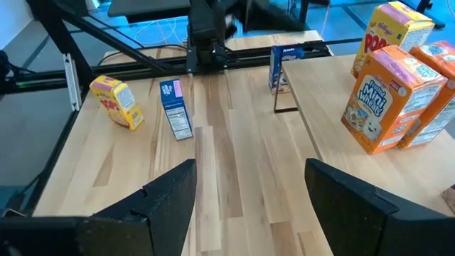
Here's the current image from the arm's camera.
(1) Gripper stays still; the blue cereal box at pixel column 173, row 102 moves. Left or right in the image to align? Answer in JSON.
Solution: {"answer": "right"}
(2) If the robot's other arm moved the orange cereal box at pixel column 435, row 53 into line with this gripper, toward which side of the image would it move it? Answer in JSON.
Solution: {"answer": "left"}
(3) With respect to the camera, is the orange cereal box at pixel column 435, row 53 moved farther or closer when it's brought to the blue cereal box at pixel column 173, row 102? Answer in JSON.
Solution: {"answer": "farther"}
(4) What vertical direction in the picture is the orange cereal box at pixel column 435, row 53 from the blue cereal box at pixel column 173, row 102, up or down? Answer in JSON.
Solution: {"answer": "up"}
